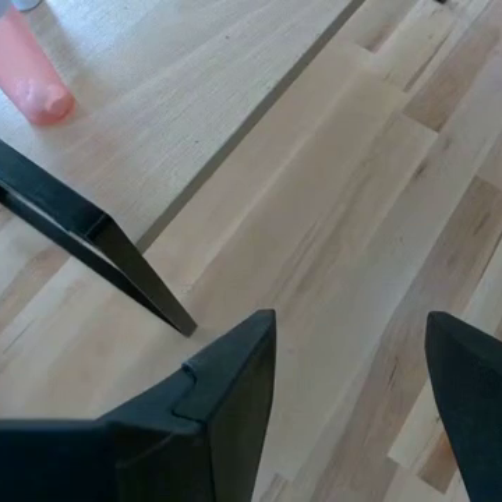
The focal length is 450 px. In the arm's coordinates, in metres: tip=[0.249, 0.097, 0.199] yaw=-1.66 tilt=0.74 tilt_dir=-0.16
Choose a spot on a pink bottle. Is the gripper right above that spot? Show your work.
Pink bottle: pixel (4, 59)
Where the gripper would land: (315, 401)
Error right in the picture ≈ -0.126 m
Error up in the picture ≈ 0.110 m
Picture right, in the arm's axes = (cos(yaw), sin(yaw)) = (cos(-1.66), sin(-1.66)) = (-0.089, -0.996)
Picture up, in the arm's axes = (-sin(yaw), cos(yaw)) = (0.996, -0.089)
Move = error right · picture right + error up · picture up = -0.126 · (-0.089, -0.996) + 0.110 · (0.996, -0.089) = (0.121, 0.116) m
New position = tip + move = (0.249, 0.097) + (0.121, 0.116) = (0.370, 0.213) m
Length of the move = √(0.121² + 0.116²) = 0.168 m
Lined up (within 0.02 m)? 0.168 ≥ 0.02, so no
